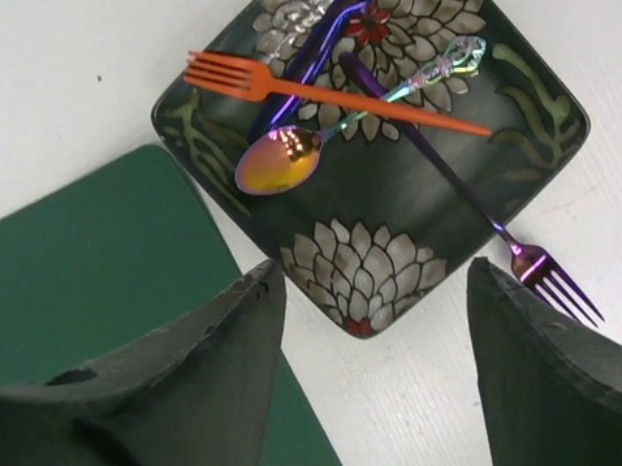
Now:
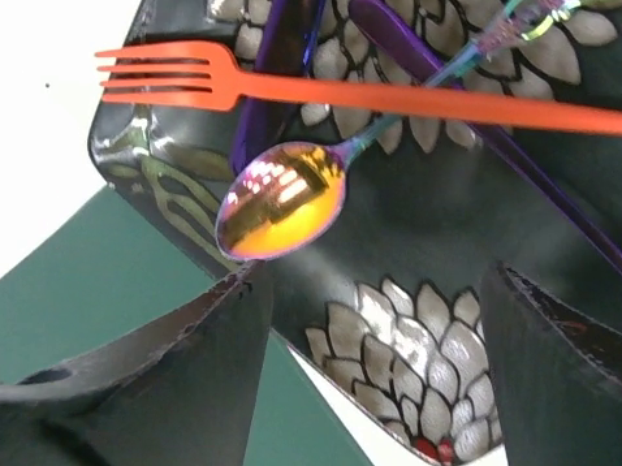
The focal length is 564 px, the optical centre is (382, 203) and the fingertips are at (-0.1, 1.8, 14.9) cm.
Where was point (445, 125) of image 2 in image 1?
[382, 126]
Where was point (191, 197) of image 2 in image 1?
[213, 155]
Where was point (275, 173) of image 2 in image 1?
[279, 141]
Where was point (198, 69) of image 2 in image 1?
[245, 75]
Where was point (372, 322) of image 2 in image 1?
[322, 245]
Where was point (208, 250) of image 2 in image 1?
[221, 189]
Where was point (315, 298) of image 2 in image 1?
[287, 228]
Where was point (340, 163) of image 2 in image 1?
[319, 141]
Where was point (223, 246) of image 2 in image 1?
[239, 181]
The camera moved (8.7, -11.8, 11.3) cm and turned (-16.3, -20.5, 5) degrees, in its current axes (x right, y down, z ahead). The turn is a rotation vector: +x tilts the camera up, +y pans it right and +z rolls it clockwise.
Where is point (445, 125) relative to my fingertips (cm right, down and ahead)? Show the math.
In image 1: (382, 126)
Lens distortion: small
With the camera's turn undone = (382, 126) rotated by (16.3, 20.5, -5) degrees = (588, -72)
Parallax in y = -72 − 125 = -197 px
Pixels from centre = -72 − 203 = -275 px
Depth = (focal length × move down − pixels from centre × move ahead) / parallax = (564 × (-11.8) − (-275) × 11.3) / (-197) = (-6655.2 − (-3107.5)) / (-197) = -3547.7 / (-197) = 18.0 cm
Right of the camera = (x − centre x) × depth / focal length = (445 − 382) × 18.0 / 564 = 2.0 cm
Down from the camera = (y − centre y) × depth / focal length = (125 − 203) × 18.0 / 564 = -2.5 cm
Offset = (right, down, depth) − fingertips = (2.0, -2.5, 18.0) − (-0.1, 1.8, 14.9) = (2.1, -4.3, 3.1) cm
Between the fingers? no
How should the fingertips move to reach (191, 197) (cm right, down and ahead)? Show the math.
In image 1: (213, 155)
Lens distortion: small
With the camera's turn undone = (213, 155) rotated by (16.3, 20.5, -5) degrees = (406, -4)
Parallax in x = 406 − 191 = 215 px
Pixels from centre = 406 − 382 = 24 px
Depth = (focal length × move right − pixels from centre × move ahead) / parallax = (564 × 8.7 − 24 × 11.3) / 215 = (4906.8 − 271.2) / 215 = 4635.6 / 215 = 21.6 cm
Right of the camera = (x − centre x) × depth / focal length = (191 − 382) × 21.6 / 564 = -7.3 cm
Down from the camera = (y − centre y) × depth / focal length = (197 − 203) × 21.6 / 564 = -0.2 cm
Offset = (right, down, depth) − fingertips = (-7.3, -0.2, 21.6) − (-0.1, 1.8, 14.9) = (-7.2, -2.0, 6.7) cm
Between the fingers? no
